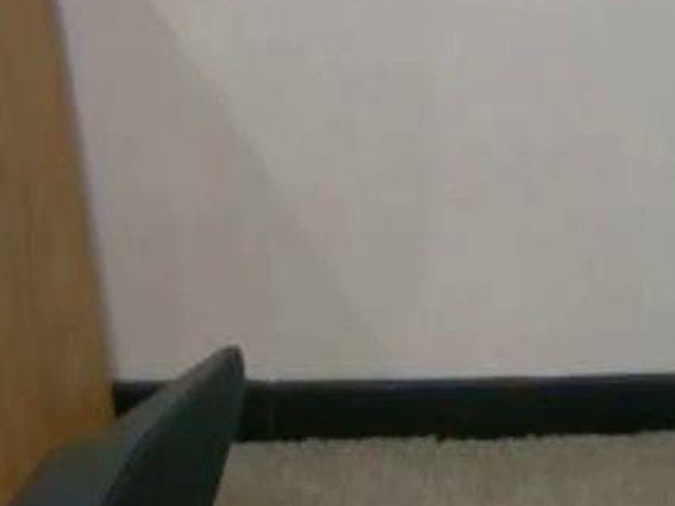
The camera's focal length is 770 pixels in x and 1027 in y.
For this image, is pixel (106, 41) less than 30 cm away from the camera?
no
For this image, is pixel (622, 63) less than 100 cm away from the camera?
yes
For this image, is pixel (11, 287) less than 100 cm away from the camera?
yes
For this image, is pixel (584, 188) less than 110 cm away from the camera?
yes
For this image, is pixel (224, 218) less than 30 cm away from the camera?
no
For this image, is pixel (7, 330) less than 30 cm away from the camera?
no
